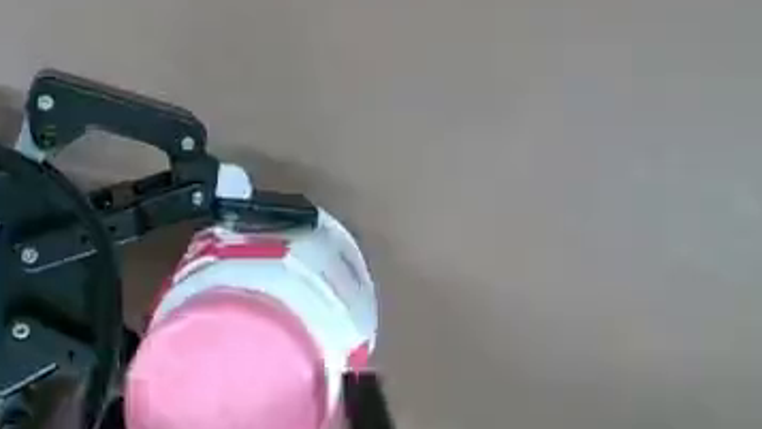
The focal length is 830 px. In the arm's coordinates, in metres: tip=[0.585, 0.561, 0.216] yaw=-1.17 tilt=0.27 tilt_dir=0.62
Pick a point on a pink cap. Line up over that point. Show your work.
Pink cap: at (225, 389)
Where the gripper would land: (220, 393)
Error right in the image ≈ 0.000 m
Error up in the image ≈ 0.001 m
Image right, in the arm's axes = (cos(yaw), sin(yaw)) = (cos(-1.17), sin(-1.17)) = (0.390, -0.921)
Image up, in the arm's axes = (-sin(yaw), cos(yaw)) = (0.921, 0.390)
Move = error right × image right + error up × image up = 0.000 × (0.390, -0.921) + 0.001 × (0.921, 0.390) = (0.001, 0.000) m
New position = tip + move = (0.585, 0.561) + (0.001, 0.000) = (0.586, 0.561) m
Length of the move = √(0.001² + 0.000²) = 0.001 m
Lined up before the move (within 0.02 m)? 0.001 < 0.02, so yes
